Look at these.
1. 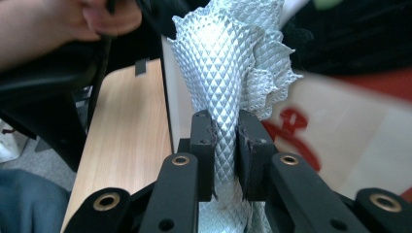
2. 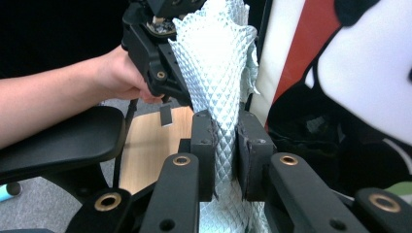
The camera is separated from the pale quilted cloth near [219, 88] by 3.5 inches.
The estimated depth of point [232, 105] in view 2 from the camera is 3.5 inches.
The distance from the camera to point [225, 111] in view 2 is 3.5 inches.
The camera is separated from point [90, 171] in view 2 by 13.1 inches.
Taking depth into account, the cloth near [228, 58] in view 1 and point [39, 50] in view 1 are 10.6 inches apart.
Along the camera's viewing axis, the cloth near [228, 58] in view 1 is 3.4 inches out.
